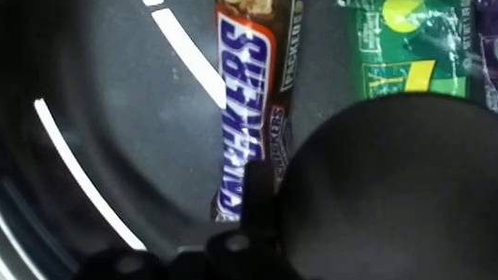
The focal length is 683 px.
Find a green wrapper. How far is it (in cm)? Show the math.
Location: (411, 36)
Endpoints: (349, 28), (473, 32)
Apparent span = sqrt((473 - 349)^2 + (32 - 28)^2) = 124 px
True span: about 4.2 cm
Depth = focal length * true span / apparent span = 683 * 4.2 / 124 = 23.1 cm
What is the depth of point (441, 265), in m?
0.14
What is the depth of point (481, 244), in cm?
14.1
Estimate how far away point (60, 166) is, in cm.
26.5
